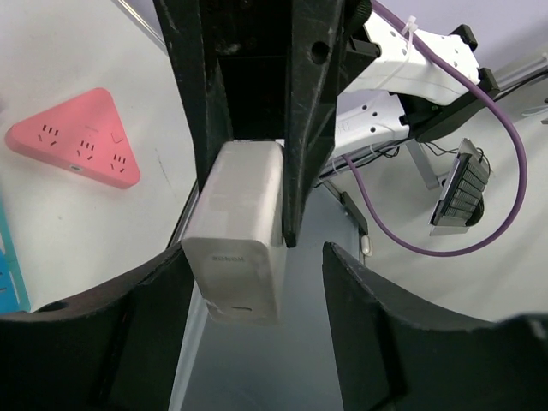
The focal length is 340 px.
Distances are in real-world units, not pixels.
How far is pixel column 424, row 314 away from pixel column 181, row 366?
around 44.1 cm
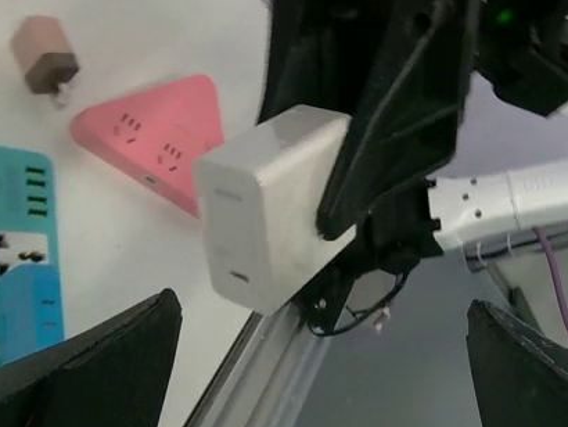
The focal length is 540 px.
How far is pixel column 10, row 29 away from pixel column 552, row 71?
around 41.0 cm
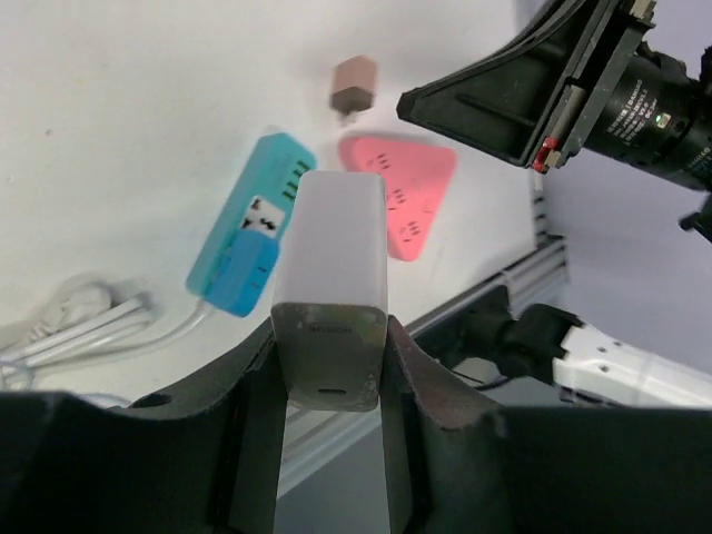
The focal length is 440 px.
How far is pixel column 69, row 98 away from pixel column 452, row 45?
around 43.0 cm
